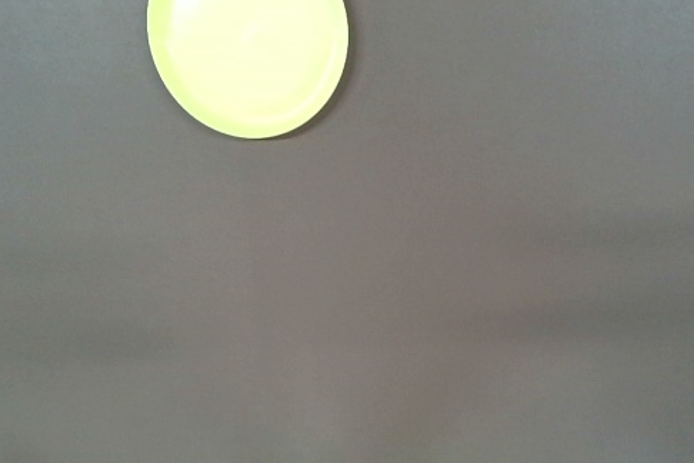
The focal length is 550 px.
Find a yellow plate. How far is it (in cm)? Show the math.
Pixel: (247, 25)
Edges: (150, 44), (347, 44)
Span in the image = 347 − 150 = 197 px
Actual span ≈ 18.5 cm
Depth = focal length × actual span ÷ span in the image = 550 × 18.5 ÷ 197 = 51.6 cm
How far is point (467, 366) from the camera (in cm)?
64.6
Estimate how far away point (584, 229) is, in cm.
58.5
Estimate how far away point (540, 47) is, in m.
0.523
